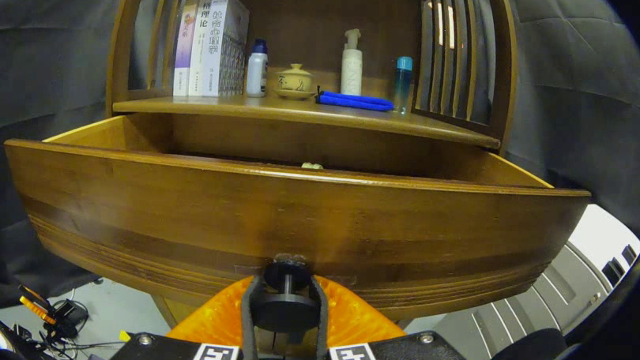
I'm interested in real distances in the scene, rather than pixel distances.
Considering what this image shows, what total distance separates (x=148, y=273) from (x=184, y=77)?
407 mm

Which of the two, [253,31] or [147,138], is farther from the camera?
[253,31]

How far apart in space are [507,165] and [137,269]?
37.5cm

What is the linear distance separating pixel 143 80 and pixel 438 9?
61.3 cm

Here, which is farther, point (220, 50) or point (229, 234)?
point (220, 50)

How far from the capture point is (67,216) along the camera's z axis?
0.125 meters

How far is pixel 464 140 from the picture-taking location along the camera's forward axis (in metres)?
0.291

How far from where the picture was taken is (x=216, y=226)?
0.129 m

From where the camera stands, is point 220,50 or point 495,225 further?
point 220,50

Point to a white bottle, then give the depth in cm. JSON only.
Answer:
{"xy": [257, 69], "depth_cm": 44.0}

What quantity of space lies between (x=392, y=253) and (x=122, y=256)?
18.2 cm

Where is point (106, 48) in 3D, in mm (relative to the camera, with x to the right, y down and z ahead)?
(-731, -537, 553)

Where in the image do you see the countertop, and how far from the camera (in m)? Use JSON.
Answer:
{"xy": [318, 114], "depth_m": 0.279}

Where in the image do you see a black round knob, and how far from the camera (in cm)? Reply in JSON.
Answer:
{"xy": [286, 308], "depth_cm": 10.9}

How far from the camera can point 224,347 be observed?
0.063 meters

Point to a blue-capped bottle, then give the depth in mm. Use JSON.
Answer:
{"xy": [402, 83], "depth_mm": 501}

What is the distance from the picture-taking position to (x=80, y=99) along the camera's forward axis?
53.7cm

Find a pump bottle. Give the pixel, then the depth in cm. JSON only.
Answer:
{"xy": [352, 64], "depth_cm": 48.6}

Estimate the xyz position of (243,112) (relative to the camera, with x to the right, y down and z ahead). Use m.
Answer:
(-0.083, -0.086, 0.269)

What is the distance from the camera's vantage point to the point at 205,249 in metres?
0.135

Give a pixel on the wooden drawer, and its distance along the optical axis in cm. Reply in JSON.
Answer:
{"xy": [294, 217], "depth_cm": 12.8}

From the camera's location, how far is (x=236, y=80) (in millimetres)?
495

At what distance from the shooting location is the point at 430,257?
0.144 metres
